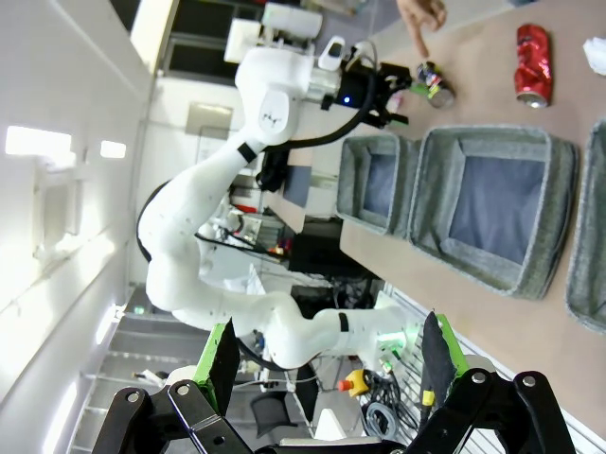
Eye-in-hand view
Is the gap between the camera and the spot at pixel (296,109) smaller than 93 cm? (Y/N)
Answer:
Y
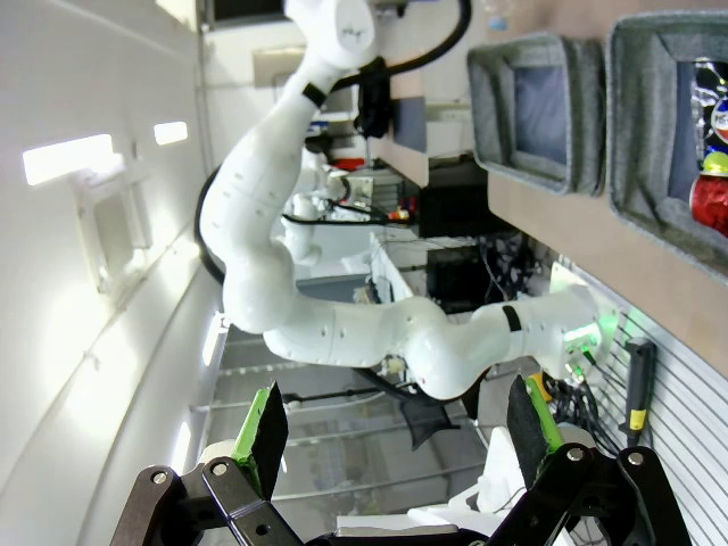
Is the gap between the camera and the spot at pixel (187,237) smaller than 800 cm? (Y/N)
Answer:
Y
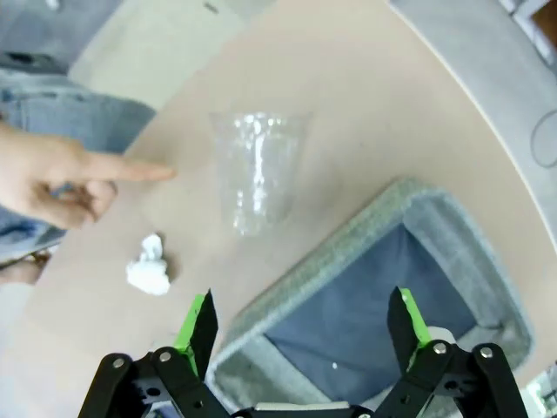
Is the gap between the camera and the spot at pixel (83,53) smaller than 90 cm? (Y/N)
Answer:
N
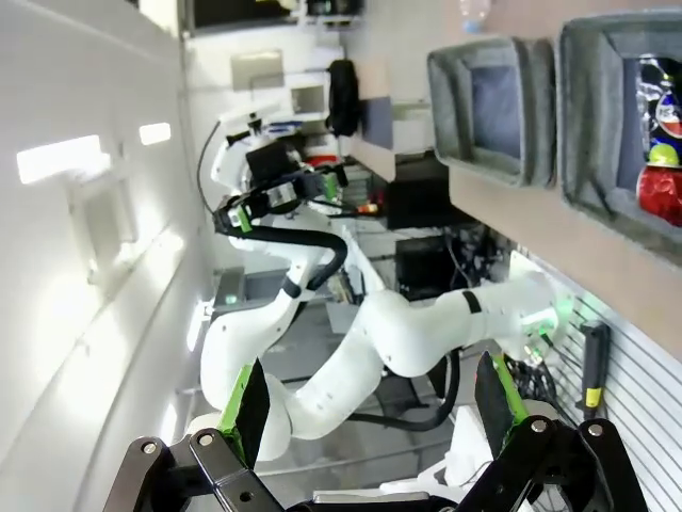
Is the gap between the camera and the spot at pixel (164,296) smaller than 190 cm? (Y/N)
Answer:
N
